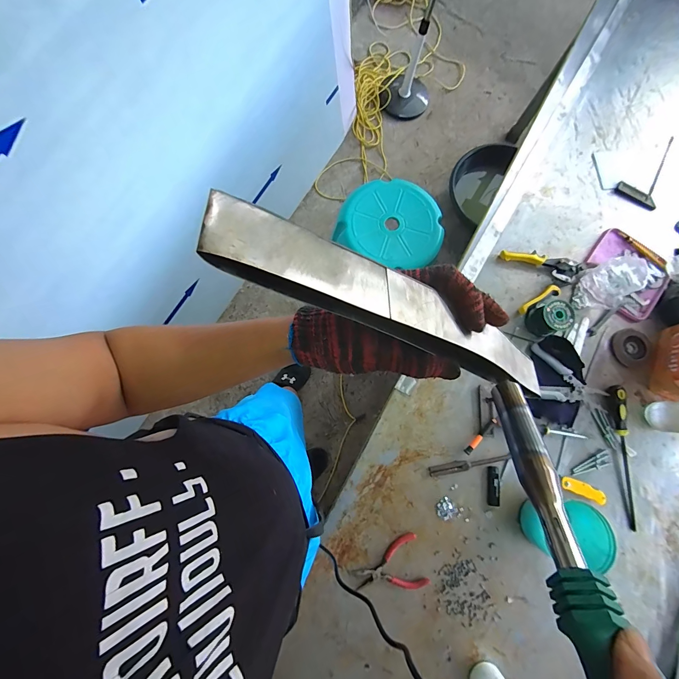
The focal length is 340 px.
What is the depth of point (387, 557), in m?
0.663
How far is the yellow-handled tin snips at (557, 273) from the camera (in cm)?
79.9
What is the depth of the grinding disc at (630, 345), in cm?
78.4
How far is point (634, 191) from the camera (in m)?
0.883
